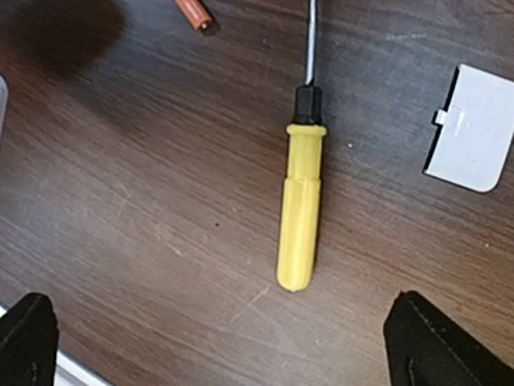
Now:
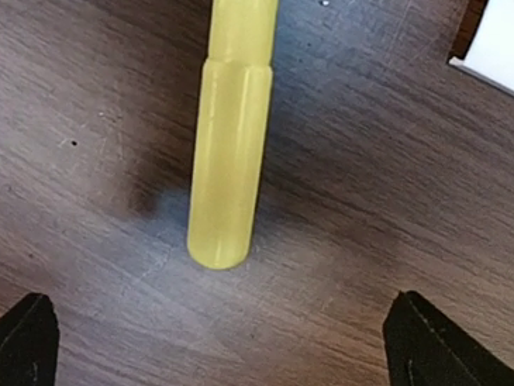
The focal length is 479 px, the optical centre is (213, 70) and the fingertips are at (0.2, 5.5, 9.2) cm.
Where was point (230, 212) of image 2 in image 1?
[300, 258]
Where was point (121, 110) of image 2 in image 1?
[243, 206]
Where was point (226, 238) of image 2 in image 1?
[298, 273]
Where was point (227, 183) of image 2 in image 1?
[298, 243]
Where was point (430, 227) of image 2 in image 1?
[421, 270]
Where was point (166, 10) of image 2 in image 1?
[266, 153]
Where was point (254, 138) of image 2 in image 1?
[311, 219]
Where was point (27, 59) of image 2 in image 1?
[190, 179]
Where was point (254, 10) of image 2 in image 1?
[309, 153]
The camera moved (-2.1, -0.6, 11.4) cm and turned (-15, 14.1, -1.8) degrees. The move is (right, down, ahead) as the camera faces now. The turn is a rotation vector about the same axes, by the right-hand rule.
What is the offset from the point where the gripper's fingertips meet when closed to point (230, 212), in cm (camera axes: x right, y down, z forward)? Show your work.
Match in image 1: (300, 258)
Lens distortion: too large to triangulate
Estimated depth ≈ 11.4 cm
Right of the camera = (x - centre x) · depth / focal length = (230 - 213) · 11.4 / 479 = 0.4 cm
Down from the camera = (y - centre y) · depth / focal length = (212 - 70) · 11.4 / 479 = 3.4 cm
From the fingertips = (right, down, depth) - fingertips = (0.4, 3.4, 11.4) - (0.2, 5.5, 9.2) = (0.2, -2.1, 2.2) cm
Between the fingers? no
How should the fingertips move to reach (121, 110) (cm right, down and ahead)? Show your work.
Match in image 1: (243, 206)
Lens distortion: too large to triangulate
Estimated depth ≈ 12.9 cm
Right of the camera = (x - centre x) · depth / focal length = (121 - 213) · 12.9 / 479 = -2.5 cm
Down from the camera = (y - centre y) · depth / focal length = (110 - 70) · 12.9 / 479 = 1.1 cm
From the fingertips = (right, down, depth) - fingertips = (-2.5, 1.1, 12.9) - (0.2, 5.5, 9.2) = (-2.7, -4.4, 3.7) cm
Between the fingers? no
